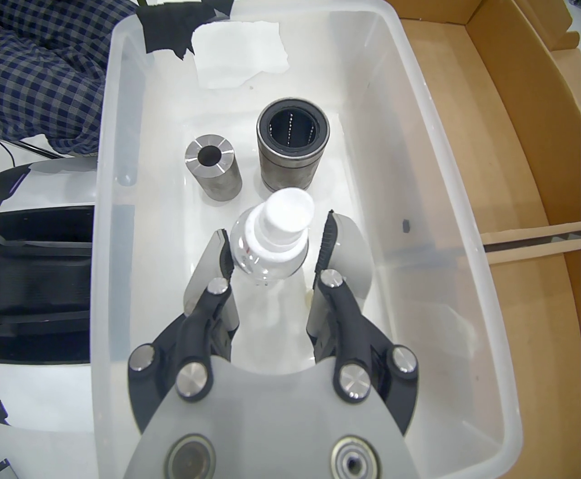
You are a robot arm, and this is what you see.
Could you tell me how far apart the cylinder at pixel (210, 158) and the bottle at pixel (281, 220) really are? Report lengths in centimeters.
about 11.8 centimeters
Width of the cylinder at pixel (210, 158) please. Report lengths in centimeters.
about 3.5 centimeters
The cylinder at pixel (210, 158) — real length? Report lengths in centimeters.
about 5.7 centimeters
